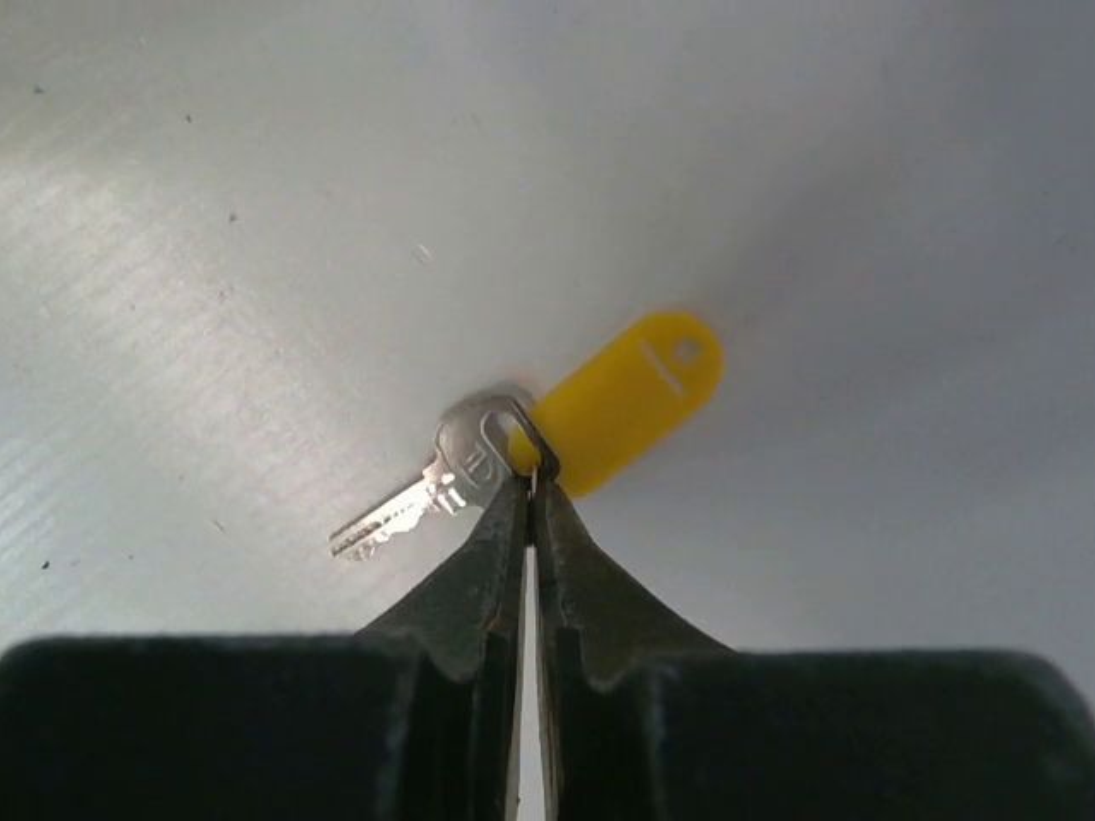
How far into the scene is the yellow key tag seen at (645, 380), counting from the camera?
(a) 10 in
(b) 6 in
b
the yellow key tag seen at (645, 380) how wide
(in inches) Roughly is fine.
1 in
